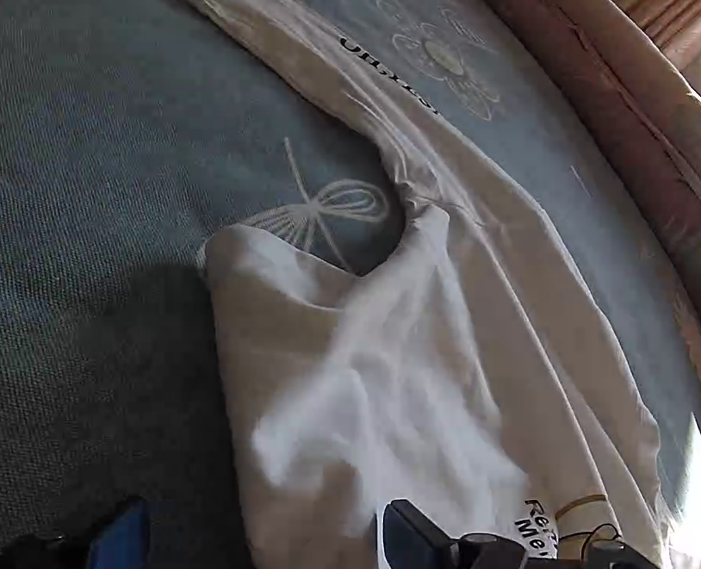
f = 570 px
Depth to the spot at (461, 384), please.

approximately 22.1 centimetres

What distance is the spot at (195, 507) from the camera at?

approximately 14.6 centimetres

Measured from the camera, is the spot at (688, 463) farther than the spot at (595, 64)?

nope

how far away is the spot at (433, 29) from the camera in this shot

approximately 59.9 centimetres

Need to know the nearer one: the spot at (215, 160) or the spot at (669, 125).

the spot at (215, 160)

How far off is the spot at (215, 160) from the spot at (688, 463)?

approximately 45.7 centimetres

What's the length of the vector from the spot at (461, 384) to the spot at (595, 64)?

approximately 90.6 centimetres

